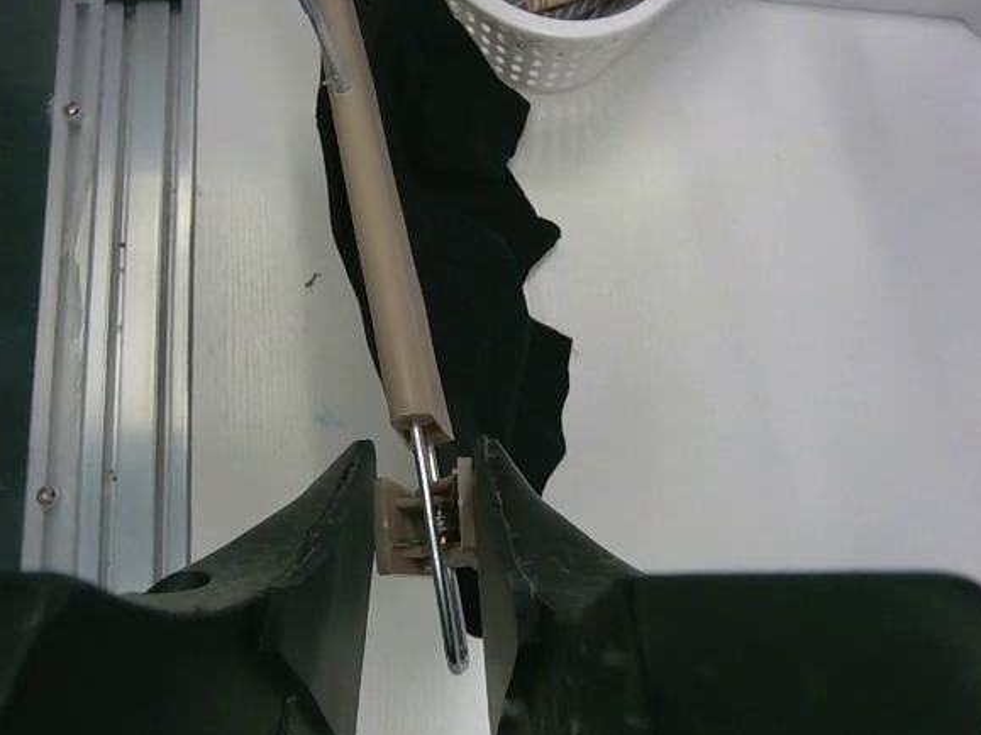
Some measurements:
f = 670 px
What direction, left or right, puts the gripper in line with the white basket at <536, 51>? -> Confirmed: right.
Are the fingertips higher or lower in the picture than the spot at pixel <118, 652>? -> The fingertips are higher in the picture.
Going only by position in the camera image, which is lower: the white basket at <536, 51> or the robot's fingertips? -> In the camera image, the robot's fingertips appear lower than the white basket at <536, 51>.
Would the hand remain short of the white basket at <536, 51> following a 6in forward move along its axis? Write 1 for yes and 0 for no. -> 1
